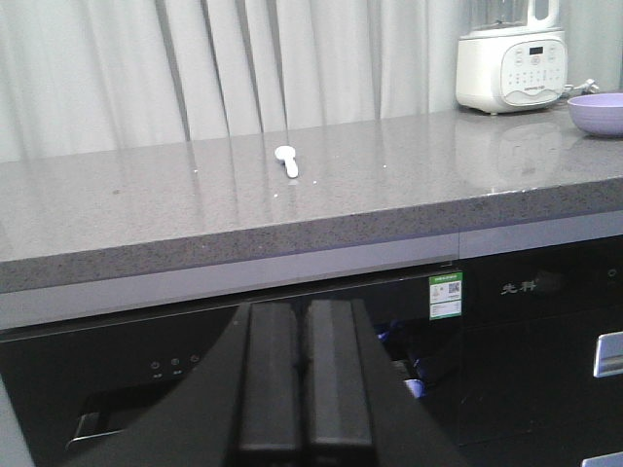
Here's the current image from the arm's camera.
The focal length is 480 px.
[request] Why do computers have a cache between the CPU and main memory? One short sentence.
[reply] It keeps frequently used data close to the CPU so it can be read faster than from main memory.
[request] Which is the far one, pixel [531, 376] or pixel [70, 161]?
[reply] pixel [70, 161]
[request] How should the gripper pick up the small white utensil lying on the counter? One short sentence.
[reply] Grip it gently across its narrow handle and lift straight up.
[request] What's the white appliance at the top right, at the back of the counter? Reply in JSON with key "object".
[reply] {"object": "blender"}
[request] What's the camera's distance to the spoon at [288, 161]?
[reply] about 80.1 centimetres
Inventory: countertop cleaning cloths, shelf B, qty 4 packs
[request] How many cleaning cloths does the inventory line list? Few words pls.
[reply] 4 packs
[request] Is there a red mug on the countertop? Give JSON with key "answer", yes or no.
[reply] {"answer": "no"}
